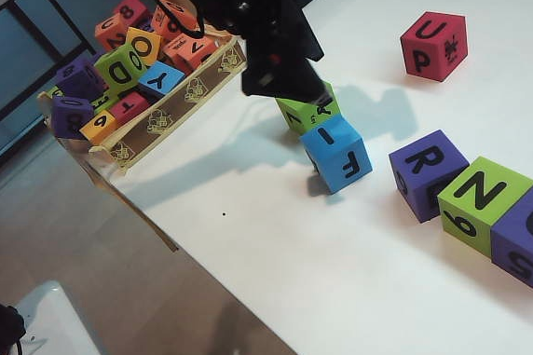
Assuming the lens faces south, is the blue block near 334,145 west or east of the end green block near 479,197?
=> East
Taking error as where the robot ended minus where it should be, in image x increasing rightward: if it should be at the end green block near 479,197 but ended at the blue block near 334,145, is the error negative or positive?
=> Negative
